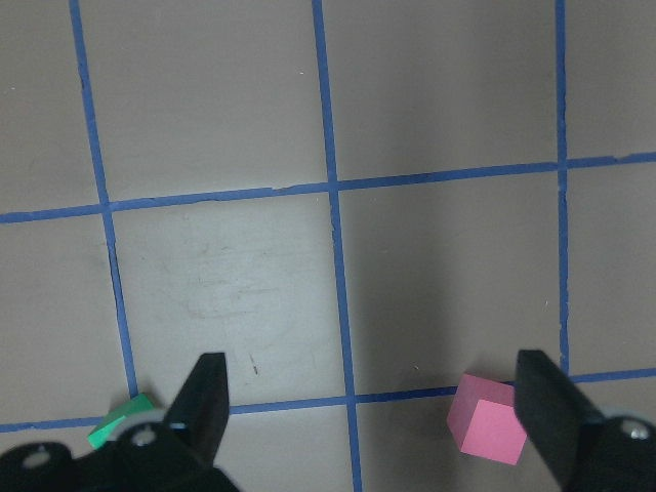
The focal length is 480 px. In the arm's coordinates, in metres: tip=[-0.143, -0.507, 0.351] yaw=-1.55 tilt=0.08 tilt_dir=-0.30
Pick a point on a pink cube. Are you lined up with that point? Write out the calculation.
Pink cube: pixel (484, 424)
Where the gripper would land: (346, 237)
Gap right in the image ≈ 0.137 m
Gap up in the image ≈ -0.186 m
Image right, in the arm's axes = (cos(yaw), sin(yaw)) = (cos(-1.55), sin(-1.55)) = (0.021, -1.000)
Image up, in the arm's axes = (-sin(yaw), cos(yaw)) = (1.000, 0.021)
Move = gap right × image right + gap up × image up = 0.137 × (0.021, -1.000) + (-0.186) × (1.000, 0.021) = (-0.183, -0.141) m
New position = tip + move = (-0.143, -0.507) + (-0.183, -0.141) = (-0.326, -0.648) m
Length of the move = √((-0.183)² + (-0.141)²) = 0.231 m
Lined up (within 0.02 m)? 0.231 ≥ 0.02, so no
